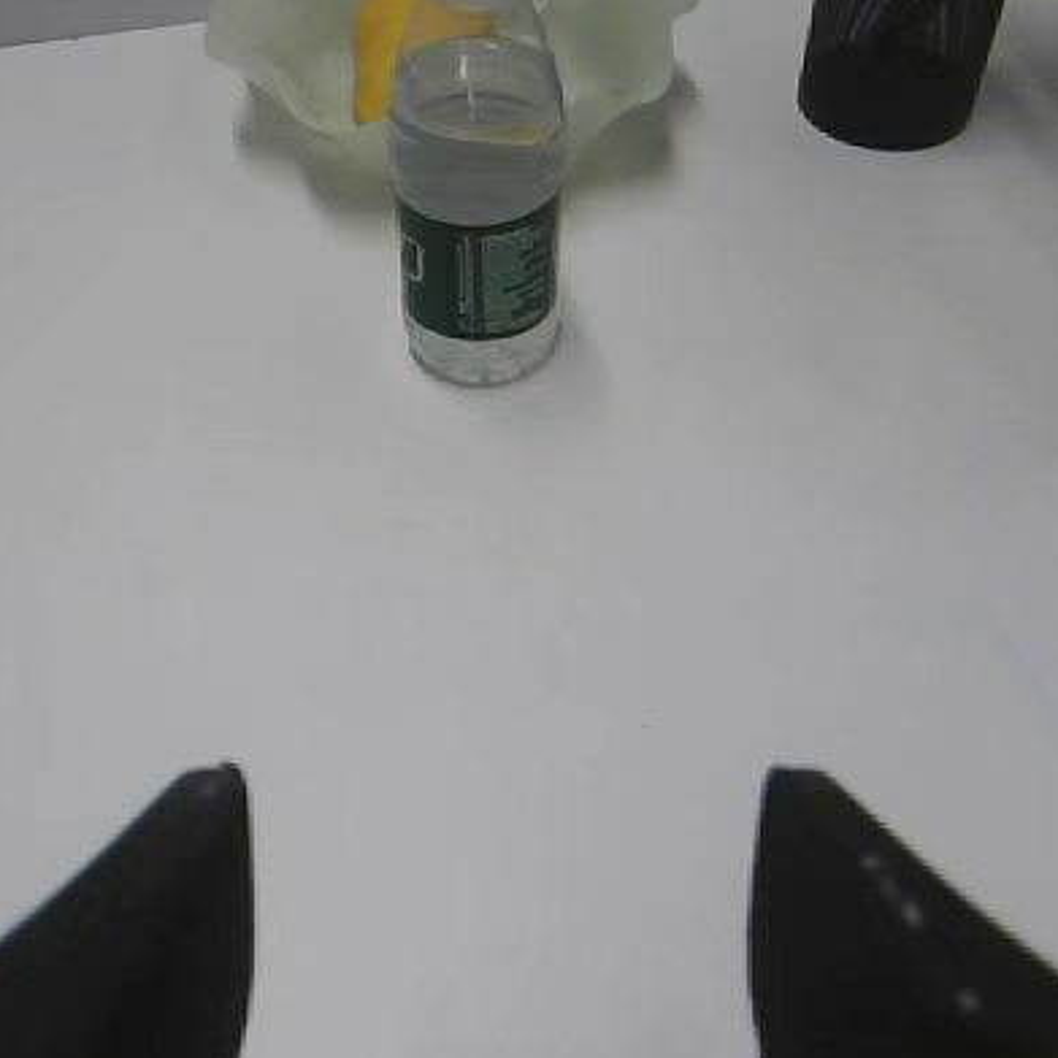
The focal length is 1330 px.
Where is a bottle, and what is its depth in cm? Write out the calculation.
Location: (477, 109)
Edge pixels: (391, 146), (561, 146)
Span in the image = 561 − 391 = 170 px
Actual span ≈ 5.6 cm
Distance = focal length × actual span / span in the image = 1330 × 5.6 / 170 = 43.8 cm
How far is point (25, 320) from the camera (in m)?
0.53
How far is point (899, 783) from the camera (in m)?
0.39
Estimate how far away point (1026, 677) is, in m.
0.41
